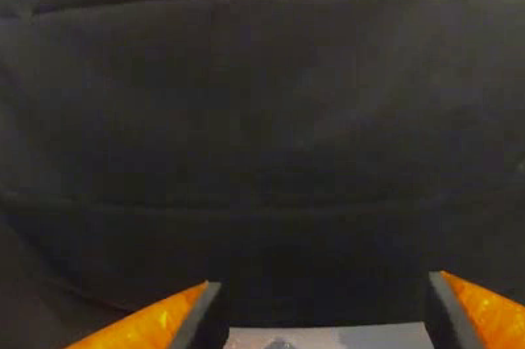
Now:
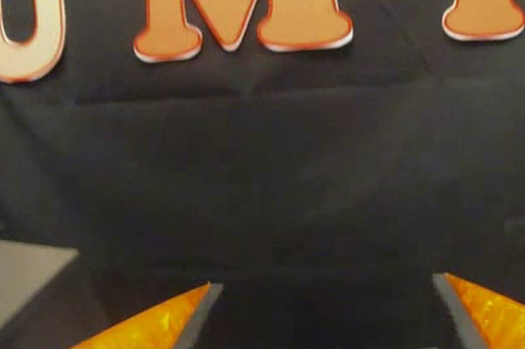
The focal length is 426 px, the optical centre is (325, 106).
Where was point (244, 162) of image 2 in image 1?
[222, 78]
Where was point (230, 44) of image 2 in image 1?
out of view
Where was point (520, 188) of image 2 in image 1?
out of view
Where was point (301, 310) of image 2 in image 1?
[283, 258]
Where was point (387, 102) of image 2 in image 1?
[394, 11]
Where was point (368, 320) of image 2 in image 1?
[358, 272]
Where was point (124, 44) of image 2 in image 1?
out of view
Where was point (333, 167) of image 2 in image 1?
[326, 87]
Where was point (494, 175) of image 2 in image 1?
[511, 108]
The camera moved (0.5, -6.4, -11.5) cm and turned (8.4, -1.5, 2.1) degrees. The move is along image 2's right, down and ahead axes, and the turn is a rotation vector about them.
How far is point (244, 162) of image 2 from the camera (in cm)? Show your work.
In image 1: (222, 78)
Lens distortion: too large to triangulate
Depth by eye ≈ 73.2 cm
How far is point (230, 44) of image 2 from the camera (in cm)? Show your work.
In image 1: out of view, so can't triangulate
Depth by eye ≈ 68.8 cm
